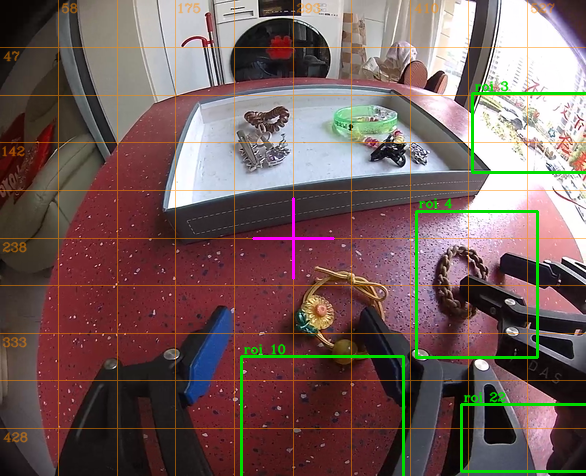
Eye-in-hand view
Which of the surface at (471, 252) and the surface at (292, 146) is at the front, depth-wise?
the surface at (471, 252)
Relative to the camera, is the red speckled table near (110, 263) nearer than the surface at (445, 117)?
yes
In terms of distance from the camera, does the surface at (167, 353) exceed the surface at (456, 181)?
no
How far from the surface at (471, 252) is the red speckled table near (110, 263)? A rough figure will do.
12 inches
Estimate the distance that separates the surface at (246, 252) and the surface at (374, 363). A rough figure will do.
4 inches
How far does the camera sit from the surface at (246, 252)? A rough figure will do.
6 inches
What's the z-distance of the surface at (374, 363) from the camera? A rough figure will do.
3 inches
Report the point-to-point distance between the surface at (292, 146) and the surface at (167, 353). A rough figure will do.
8 inches
